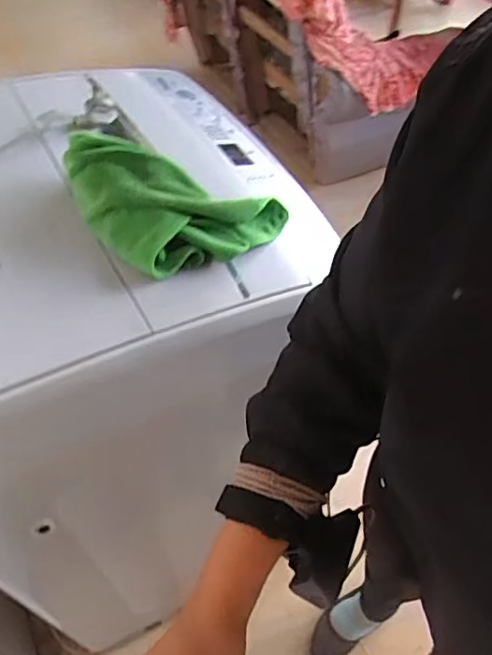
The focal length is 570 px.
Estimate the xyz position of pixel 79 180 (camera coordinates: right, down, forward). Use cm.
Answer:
(-17.0, -15.1, 61.2)

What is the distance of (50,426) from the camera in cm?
56.5

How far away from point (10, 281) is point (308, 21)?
1293mm

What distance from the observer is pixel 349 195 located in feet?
6.71

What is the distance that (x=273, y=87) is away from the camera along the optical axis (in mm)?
2150

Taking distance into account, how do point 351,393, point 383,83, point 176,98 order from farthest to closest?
point 383,83 > point 176,98 > point 351,393

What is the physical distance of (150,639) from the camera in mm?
1314

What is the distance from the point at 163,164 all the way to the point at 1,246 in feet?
0.64

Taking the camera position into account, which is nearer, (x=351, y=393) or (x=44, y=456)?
(x=351, y=393)

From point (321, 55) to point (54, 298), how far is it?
4.323ft

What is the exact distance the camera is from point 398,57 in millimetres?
1688

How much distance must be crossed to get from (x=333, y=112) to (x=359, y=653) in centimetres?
143.6

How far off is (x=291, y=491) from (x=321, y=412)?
0.06 meters

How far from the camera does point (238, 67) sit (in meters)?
2.19

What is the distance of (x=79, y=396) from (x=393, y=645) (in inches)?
38.79

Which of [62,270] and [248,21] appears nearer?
[62,270]

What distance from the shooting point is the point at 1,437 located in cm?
53.8

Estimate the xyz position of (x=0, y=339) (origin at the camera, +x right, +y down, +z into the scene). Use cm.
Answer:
(-22.5, 1.2, 54.2)

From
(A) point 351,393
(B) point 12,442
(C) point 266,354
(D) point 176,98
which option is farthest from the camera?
(D) point 176,98

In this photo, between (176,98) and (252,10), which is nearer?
(176,98)

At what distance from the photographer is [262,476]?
1.303 feet

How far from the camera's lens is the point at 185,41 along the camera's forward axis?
8.593 ft

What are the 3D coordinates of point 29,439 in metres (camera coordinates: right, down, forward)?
(-0.209, 0.110, 0.563)
